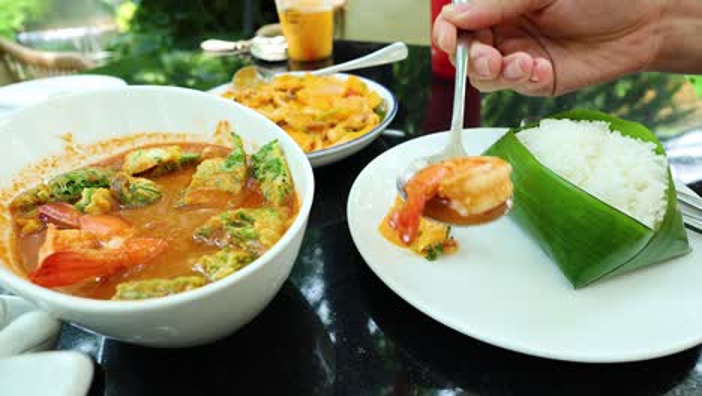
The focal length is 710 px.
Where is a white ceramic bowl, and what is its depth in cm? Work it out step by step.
Position in the image: (350, 144)
Edge pixels: (209, 92), (392, 120)
Span in the image = √((392 - 209)² + (120 - 92)²) = 185 px
True span ≈ 15.2 cm
Depth = focal length × true span / span in the image = 710 × 15.2 / 185 = 58.3 cm
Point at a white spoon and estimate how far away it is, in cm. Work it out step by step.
Position in the image: (357, 63)
Edge pixels: (231, 81), (407, 53)
Span in the image = √((407 - 231)² + (81 - 53)²) = 178 px
True span ≈ 19.2 cm
Depth = focal length × true span / span in the image = 710 × 19.2 / 178 = 76.6 cm
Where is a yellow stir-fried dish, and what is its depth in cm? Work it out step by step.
Position in the image: (315, 108)
Edge pixels: (224, 95), (383, 116)
Span in the image = √((383 - 224)² + (116 - 95)²) = 160 px
True span ≈ 15.5 cm
Depth = focal length × true span / span in the image = 710 × 15.5 / 160 = 68.8 cm
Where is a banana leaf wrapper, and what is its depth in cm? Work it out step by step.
Position in the image: (585, 215)
Edge pixels: (488, 149), (665, 260)
Span in the image = √((665 - 488)² + (260 - 149)²) = 209 px
True span ≈ 13.8 cm
Depth = focal length × true span / span in the image = 710 × 13.8 / 209 = 46.9 cm
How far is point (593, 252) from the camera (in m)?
0.461
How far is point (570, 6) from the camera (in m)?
0.660
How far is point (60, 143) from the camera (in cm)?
51.1
